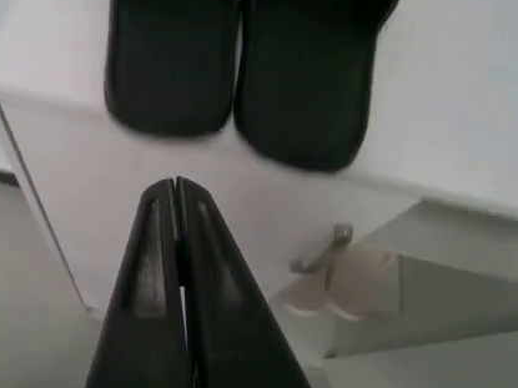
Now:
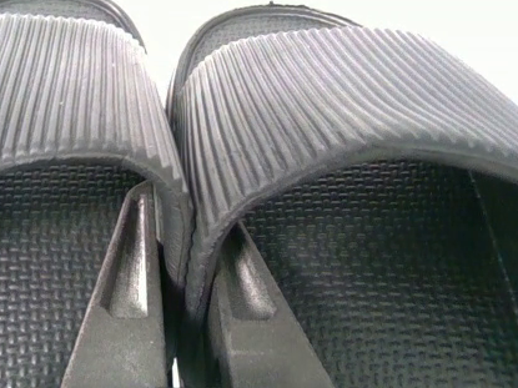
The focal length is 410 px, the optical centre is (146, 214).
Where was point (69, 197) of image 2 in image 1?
out of view
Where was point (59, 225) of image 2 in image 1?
out of view
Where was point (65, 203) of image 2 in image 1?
out of view
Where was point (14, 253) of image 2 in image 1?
out of view
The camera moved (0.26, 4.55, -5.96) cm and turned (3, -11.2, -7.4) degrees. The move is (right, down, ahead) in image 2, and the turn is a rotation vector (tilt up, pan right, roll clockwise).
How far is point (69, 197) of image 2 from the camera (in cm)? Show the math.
Match in image 1: out of view, so can't triangulate
Depth ≈ 11.5 cm
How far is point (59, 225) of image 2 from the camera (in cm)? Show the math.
Match in image 1: out of view, so can't triangulate
Depth ≈ 11.1 cm
